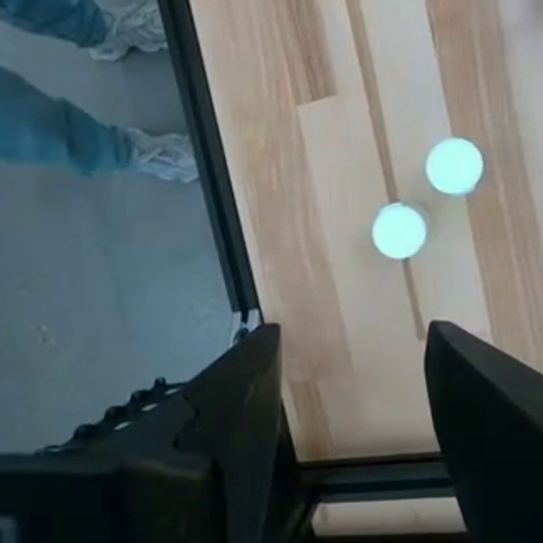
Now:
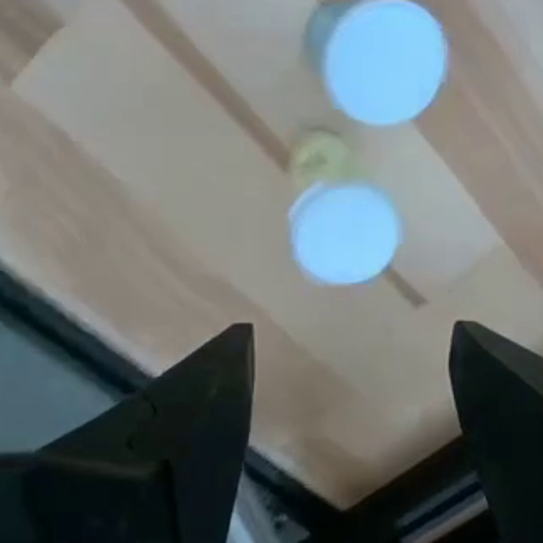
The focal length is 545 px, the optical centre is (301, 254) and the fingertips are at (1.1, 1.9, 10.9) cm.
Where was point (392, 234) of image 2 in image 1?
[419, 241]
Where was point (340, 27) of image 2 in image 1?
[444, 141]
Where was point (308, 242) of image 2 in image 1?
[379, 224]
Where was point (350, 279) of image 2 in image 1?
[389, 253]
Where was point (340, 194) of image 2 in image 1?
[406, 210]
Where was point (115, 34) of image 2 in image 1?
[354, 109]
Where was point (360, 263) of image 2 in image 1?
[398, 246]
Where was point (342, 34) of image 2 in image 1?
[441, 137]
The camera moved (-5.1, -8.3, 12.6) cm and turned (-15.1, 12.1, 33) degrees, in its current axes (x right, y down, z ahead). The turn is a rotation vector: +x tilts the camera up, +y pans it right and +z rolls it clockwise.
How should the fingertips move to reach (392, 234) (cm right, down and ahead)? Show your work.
In image 1: (419, 241)
Lens distortion: small
Corrected for the turn = (419, 241) rotated by (15.1, -12.1, -33) degrees = (242, 69)
Shift in y = 69 - 234 = -165 px
Pixels from centre = 69 - 254 = -185 px
Depth = (focal length * move down - pixels from centre * move ahead) / shift = (545 * (-8.3) - (-185) * 12.6) / (-165) = (-4523.5 - (-2331)) / (-165) = -2192.5 / (-165) = 13.3 cm
Right of the camera = (x - centre x) * depth / focal length = (392 - 301) * 13.3 / 545 = 2.2 cm
Down from the camera = (y - centre y) * depth / focal length = (234 - 254) * 13.3 / 545 = -0.5 cm
Offset = (right, down, depth) - fingertips = (2.2, -0.5, 13.3) - (1.1, 1.9, 10.9) = (1.1, -2.4, 2.4) cm
If I closed now, would that point be between the fingertips? no
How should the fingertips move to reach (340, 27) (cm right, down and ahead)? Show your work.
In image 1: (444, 141)
Lens distortion: small
Corrected for the turn = (444, 141) rotated by (15.1, -12.1, -33) degrees = (206, -44)
Shift in x = 206 - 340 = -134 px
Pixels from centre = 206 - 301 = -95 px
Depth = (focal length * move right - pixels from centre * move ahead) / shift = (545 * (-5.1) - (-95) * 12.6) / (-134) = (-2779.5 - (-1197)) / (-134) = -1582.5 / (-134) = 11.8 cm
Right of the camera = (x - centre x) * depth / focal length = (340 - 301) * 11.8 / 545 = 0.8 cm
Down from the camera = (y - centre y) * depth / focal length = (27 - 254) * 11.8 / 545 = -4.9 cm
Offset = (right, down, depth) - fingertips = (0.8, -4.9, 11.8) - (1.1, 1.9, 10.9) = (-0.3, -6.8, 0.9) cm
If I closed now, would that point be between the fingertips? no
